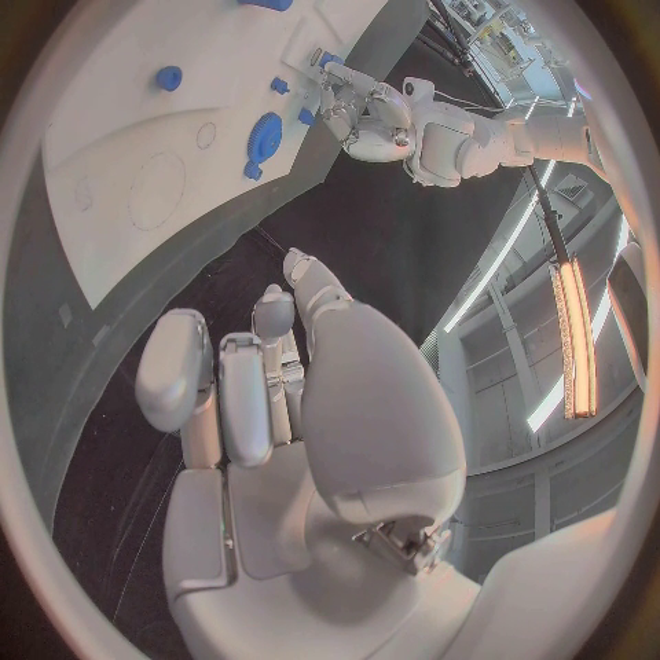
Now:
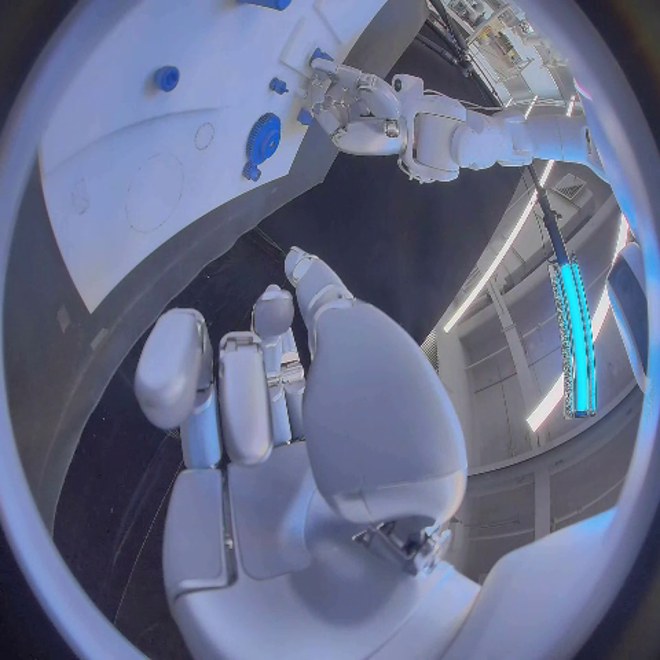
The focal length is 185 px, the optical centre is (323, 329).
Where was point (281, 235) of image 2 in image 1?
[281, 234]
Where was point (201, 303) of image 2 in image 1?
[202, 302]
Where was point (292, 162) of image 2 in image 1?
[293, 162]
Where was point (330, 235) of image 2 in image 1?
[331, 235]
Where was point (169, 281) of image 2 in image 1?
[171, 279]
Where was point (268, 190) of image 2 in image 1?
[269, 189]
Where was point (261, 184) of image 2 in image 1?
[263, 183]
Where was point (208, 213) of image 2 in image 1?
[209, 212]
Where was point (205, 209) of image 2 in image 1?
[207, 208]
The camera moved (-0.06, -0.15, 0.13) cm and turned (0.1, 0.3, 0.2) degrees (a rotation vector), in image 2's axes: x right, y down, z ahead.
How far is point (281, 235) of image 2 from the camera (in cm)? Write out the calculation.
In image 1: (281, 234)
Lens distortion: too large to triangulate
Estimated depth ≈ 89.5 cm
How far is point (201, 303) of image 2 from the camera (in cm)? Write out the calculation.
In image 1: (202, 302)
Lens distortion: too large to triangulate
Estimated depth ≈ 63.1 cm
